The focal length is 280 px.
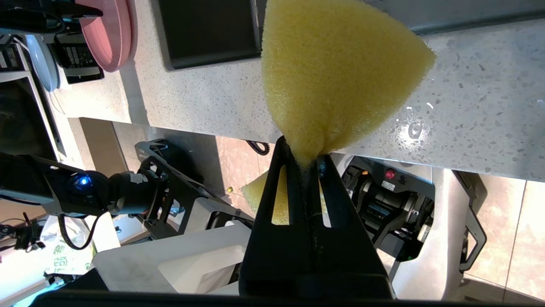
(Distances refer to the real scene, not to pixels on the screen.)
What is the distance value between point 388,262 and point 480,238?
37.0 cm

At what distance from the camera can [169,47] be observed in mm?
452

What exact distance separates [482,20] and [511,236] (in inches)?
41.40

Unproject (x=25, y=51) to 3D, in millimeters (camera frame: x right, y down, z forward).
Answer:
(-954, -396, 1047)

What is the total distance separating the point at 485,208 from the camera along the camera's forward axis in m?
0.944

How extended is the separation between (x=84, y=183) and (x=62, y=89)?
2.086ft

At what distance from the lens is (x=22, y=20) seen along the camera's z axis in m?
0.454

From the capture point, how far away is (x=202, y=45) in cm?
39.4

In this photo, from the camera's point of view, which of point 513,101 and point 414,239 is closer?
point 513,101

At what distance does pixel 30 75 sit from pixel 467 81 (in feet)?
4.703

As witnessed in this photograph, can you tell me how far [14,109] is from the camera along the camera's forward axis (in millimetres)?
1115

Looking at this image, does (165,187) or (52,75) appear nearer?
(165,187)

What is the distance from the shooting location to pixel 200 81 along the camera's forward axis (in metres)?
0.395

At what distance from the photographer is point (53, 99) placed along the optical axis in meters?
1.050

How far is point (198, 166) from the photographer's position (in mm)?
2203

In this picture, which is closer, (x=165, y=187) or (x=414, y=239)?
(x=165, y=187)

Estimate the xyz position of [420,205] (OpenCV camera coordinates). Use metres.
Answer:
(0.532, 0.185, 0.987)

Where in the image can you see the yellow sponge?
(336,72)
